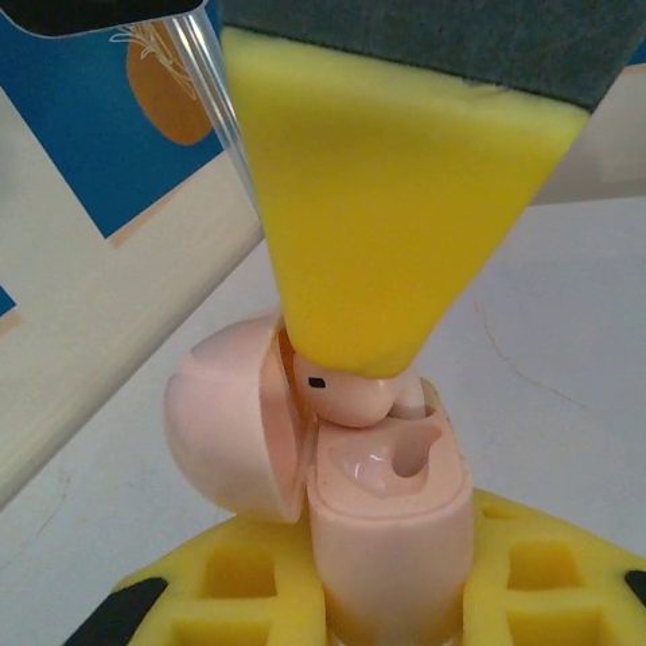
Width-wise, the lid @ (240, 434) comes in at 17 mm.
Looking through the camera, the earbud @ (347, 400) is about 69 mm away.
Lengthwise, the lid @ (240, 434) comes in at around 25 mm.
From the viewpoint of this photo, the lid @ (240, 434) is 63 mm away.
